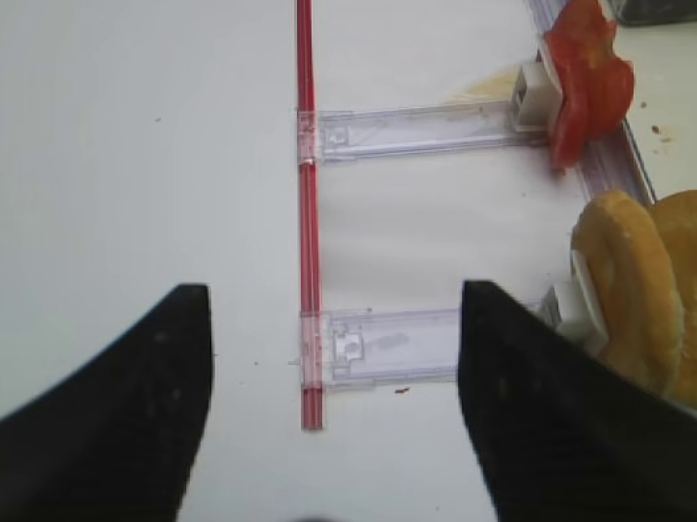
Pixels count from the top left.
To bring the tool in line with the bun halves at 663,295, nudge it right.
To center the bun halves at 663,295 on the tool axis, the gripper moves 0.121 m to the right and 0.056 m down.
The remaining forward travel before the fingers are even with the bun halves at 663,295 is 0.102 m.
